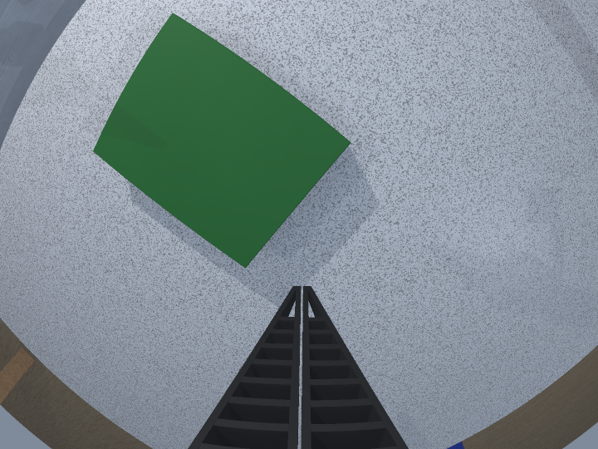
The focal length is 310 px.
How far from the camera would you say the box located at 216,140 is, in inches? 9.2
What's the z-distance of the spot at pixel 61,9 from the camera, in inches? 15.9
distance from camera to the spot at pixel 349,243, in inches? 12.5
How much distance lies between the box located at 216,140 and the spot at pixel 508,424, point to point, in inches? 103.8
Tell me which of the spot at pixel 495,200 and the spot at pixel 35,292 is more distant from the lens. spot at pixel 35,292
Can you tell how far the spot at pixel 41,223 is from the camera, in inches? 12.7
